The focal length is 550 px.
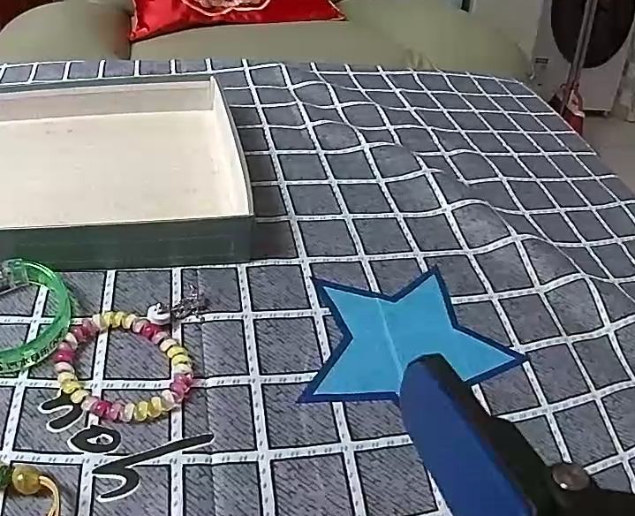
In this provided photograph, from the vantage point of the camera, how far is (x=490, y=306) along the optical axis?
335mm

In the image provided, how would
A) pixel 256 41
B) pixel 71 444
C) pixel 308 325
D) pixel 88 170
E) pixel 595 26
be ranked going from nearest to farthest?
pixel 71 444 < pixel 308 325 < pixel 88 170 < pixel 256 41 < pixel 595 26

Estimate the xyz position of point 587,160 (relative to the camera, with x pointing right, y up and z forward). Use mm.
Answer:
(286, 89, 507)

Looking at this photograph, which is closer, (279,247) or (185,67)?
(279,247)

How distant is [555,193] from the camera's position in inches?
17.74

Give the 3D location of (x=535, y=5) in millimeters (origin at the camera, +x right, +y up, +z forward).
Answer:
(649, 658, 1315)

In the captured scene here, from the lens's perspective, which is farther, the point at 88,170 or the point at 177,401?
the point at 88,170

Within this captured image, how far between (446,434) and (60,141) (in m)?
0.409

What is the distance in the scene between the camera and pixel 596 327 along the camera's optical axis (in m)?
0.331

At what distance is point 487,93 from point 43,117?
486mm

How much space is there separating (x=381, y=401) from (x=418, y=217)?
0.538 feet

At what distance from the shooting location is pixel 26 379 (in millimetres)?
242

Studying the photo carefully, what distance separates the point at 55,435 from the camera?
223 mm

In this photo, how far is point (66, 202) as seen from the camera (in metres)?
0.345

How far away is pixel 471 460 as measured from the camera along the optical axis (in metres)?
0.087

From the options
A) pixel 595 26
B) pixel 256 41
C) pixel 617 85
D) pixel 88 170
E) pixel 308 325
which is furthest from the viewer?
pixel 617 85

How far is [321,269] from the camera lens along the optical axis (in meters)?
0.339

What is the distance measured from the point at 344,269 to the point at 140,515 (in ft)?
0.629

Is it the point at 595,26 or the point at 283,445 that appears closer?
the point at 283,445

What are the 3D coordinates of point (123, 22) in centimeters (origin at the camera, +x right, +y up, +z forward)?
(-38.5, 48.9, 99.6)

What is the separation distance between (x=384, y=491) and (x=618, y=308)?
21.8cm

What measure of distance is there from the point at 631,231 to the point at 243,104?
14.94 inches

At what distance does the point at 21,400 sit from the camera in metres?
0.232
